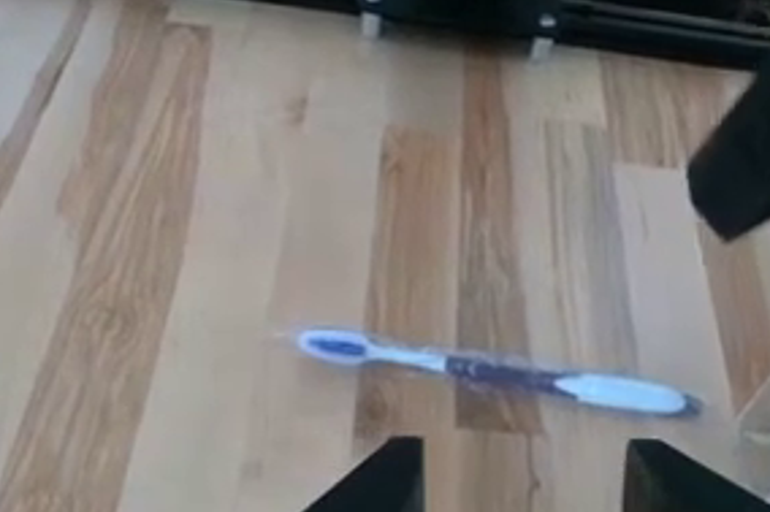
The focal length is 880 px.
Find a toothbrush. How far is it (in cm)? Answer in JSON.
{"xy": [348, 348], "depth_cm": 39.3}
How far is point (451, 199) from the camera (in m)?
0.468
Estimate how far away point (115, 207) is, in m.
0.428
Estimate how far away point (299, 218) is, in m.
0.443
